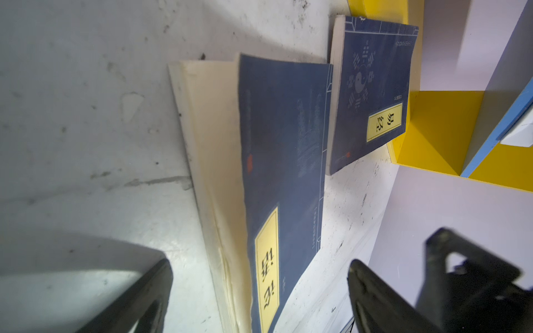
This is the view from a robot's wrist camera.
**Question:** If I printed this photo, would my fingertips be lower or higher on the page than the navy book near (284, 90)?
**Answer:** Lower

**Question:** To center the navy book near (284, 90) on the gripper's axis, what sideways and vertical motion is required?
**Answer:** Right: 1.5 centimetres, up: 7.4 centimetres

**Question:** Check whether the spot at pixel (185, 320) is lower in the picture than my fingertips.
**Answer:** Yes

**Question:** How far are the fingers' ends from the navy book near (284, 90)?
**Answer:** Approximately 9.4 centimetres

